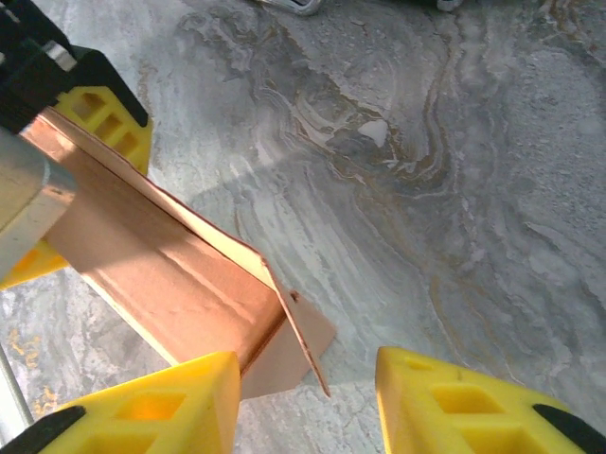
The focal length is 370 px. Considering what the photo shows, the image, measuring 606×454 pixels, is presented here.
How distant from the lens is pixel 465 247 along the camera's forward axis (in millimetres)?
212

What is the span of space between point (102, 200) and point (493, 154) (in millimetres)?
216

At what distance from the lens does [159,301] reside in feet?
0.414

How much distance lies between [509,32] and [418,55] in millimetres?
62

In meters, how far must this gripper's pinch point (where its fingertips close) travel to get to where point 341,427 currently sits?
0.124

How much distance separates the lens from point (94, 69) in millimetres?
127

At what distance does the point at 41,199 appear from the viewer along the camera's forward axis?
7.3 cm

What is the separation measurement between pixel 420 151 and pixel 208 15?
0.238 metres

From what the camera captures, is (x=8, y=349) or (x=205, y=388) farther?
(x=8, y=349)

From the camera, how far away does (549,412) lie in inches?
2.38

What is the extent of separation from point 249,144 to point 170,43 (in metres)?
0.146

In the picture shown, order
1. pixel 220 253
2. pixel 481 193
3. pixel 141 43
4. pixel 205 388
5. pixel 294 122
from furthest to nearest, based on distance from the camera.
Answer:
pixel 141 43, pixel 294 122, pixel 481 193, pixel 220 253, pixel 205 388

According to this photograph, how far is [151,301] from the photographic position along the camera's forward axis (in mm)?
127

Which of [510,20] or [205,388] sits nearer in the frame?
[205,388]

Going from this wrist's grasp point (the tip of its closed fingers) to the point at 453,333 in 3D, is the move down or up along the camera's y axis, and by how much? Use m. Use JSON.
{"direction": "down", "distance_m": 0.022}

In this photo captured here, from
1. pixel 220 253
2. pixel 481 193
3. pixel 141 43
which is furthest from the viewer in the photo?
pixel 141 43

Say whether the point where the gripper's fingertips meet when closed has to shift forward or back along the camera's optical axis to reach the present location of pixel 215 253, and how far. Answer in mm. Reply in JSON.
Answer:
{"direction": "forward", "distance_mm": 34}

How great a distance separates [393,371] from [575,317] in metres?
0.164

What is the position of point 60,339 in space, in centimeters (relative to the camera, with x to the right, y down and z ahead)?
(-16.8, 7.7, 25.1)

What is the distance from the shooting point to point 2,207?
0.068 m

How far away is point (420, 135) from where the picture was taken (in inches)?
9.57

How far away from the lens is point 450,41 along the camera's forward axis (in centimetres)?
26.4

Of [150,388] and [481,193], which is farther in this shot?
[481,193]

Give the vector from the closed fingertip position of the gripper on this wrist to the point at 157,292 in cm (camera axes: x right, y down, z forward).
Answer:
(-5.2, -1.3, 3.4)

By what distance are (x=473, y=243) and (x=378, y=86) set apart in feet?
0.429

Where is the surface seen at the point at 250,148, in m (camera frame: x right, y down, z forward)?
(-0.039, -0.058, 0.271)

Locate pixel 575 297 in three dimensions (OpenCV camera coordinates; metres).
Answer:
(0.141, 0.036, 0.190)
